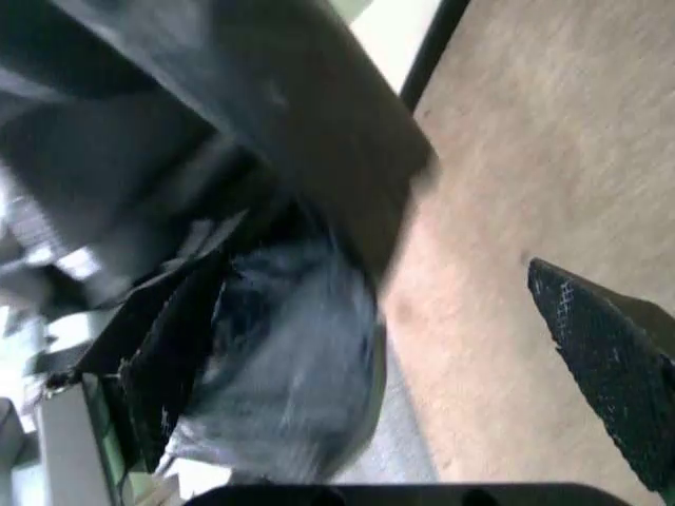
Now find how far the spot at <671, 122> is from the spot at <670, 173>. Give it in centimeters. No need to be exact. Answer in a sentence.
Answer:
Between the spot at <670, 173> and the spot at <671, 122>, the distance is 4cm.
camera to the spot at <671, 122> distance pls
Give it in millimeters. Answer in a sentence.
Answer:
The camera is separated from the spot at <671, 122> by 352mm.
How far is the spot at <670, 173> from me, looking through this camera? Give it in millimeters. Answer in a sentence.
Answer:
The spot at <670, 173> sits 355mm from the camera.
